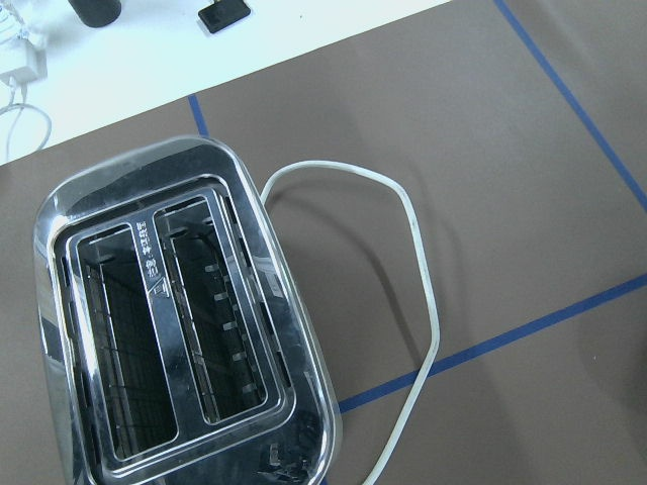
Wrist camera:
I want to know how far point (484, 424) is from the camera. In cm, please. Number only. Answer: 41.8
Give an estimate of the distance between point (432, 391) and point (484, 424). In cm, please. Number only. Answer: 5.3
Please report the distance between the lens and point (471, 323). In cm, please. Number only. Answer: 45.1
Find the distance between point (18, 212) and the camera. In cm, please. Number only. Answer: 54.1
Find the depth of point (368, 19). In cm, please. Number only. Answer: 60.5
